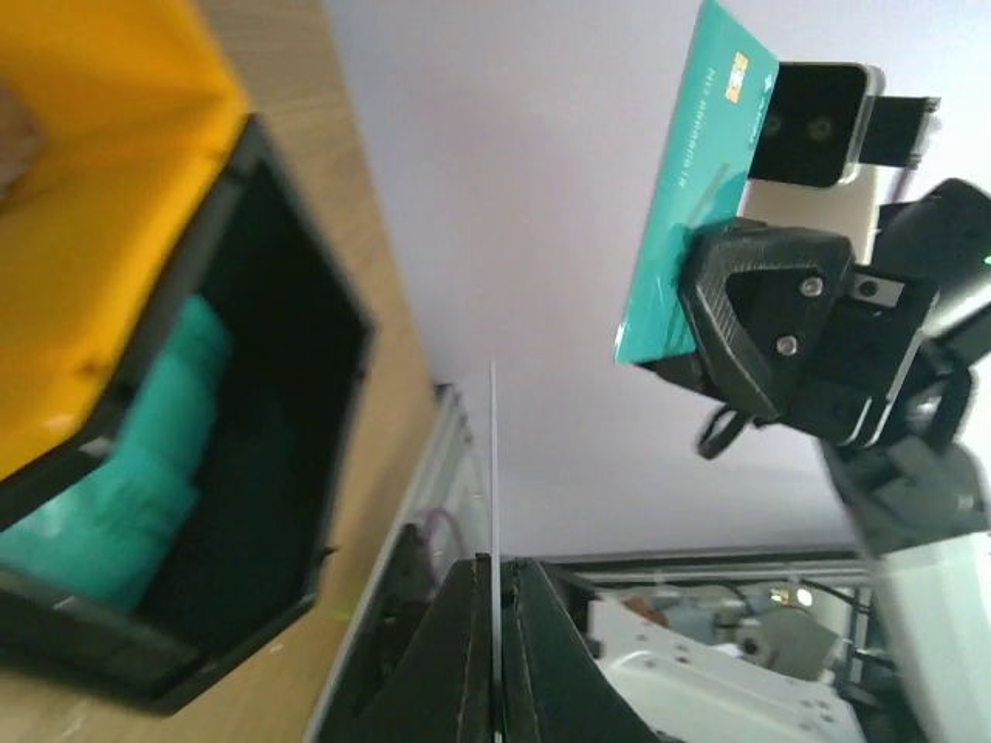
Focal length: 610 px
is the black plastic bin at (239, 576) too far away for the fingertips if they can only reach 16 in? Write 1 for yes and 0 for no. 0
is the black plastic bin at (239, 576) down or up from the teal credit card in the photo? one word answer down
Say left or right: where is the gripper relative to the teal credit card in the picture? left
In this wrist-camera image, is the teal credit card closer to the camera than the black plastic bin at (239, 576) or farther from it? closer
